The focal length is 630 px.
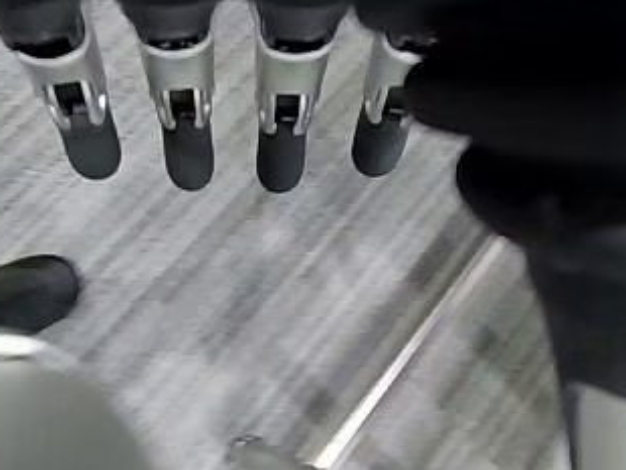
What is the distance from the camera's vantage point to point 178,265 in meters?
0.634

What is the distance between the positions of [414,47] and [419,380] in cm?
69.2

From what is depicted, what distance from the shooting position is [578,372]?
0.066 metres

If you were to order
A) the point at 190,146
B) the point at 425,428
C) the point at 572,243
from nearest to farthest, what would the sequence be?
1. the point at 572,243
2. the point at 190,146
3. the point at 425,428

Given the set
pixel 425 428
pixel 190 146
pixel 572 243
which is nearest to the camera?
pixel 572 243

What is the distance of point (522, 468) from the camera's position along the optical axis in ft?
2.532

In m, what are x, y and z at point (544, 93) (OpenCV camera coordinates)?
(0.018, -0.011, 0.053)

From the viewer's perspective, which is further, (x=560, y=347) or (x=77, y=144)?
(x=77, y=144)

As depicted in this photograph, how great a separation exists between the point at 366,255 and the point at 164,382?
0.271 metres

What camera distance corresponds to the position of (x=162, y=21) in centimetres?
13.2

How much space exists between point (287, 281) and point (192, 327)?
117mm

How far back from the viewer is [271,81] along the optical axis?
0.155m

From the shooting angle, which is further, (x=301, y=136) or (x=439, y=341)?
(x=439, y=341)

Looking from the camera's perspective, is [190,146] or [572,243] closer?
[572,243]

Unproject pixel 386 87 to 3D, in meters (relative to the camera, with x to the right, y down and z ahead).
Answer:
(0.016, -0.032, 0.145)

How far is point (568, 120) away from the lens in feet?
0.169

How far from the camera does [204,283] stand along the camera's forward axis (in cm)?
64.2

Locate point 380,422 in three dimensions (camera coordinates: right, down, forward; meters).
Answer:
(0.077, 0.215, 0.704)

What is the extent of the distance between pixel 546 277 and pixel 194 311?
1.944 ft

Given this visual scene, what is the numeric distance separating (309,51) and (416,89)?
7.7 centimetres

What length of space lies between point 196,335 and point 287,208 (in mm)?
173

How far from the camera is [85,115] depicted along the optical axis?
0.161m

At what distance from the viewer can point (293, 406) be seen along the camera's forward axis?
65.8 cm
